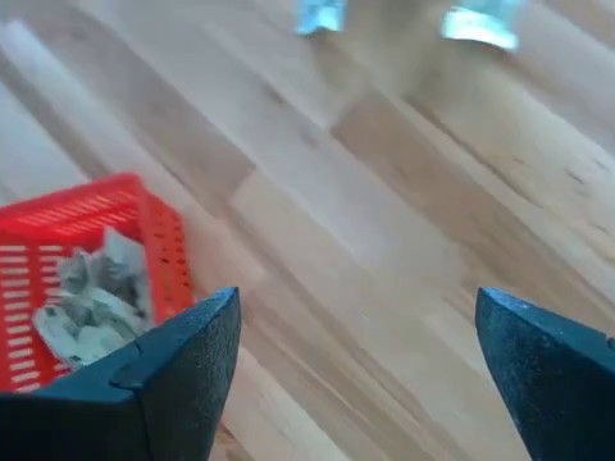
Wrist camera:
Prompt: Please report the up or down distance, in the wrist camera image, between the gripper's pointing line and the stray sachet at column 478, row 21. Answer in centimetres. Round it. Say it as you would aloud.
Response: Eight centimetres up

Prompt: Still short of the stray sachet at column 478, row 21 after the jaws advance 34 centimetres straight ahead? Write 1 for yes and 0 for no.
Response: 0

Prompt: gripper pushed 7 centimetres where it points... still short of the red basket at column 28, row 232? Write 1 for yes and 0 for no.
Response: 1

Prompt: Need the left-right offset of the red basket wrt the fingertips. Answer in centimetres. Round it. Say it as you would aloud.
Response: Twenty centimetres left

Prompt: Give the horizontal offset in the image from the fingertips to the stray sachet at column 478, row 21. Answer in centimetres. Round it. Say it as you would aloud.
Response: Seven centimetres right

